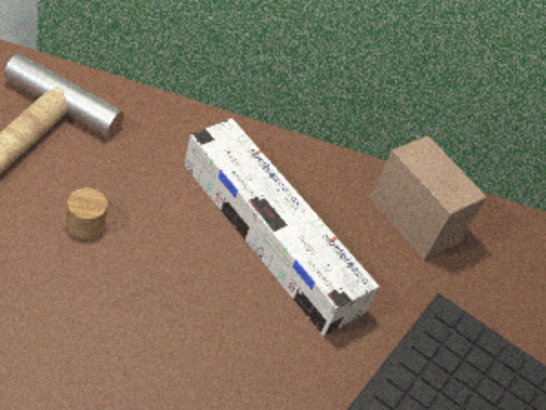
point [40, 59] camera depth (centimeters) = 85.1
distance from camera to the box located at [279, 226] (centimeters) = 73.2
farther from lens, point [122, 175] or point [415, 13] = point [415, 13]
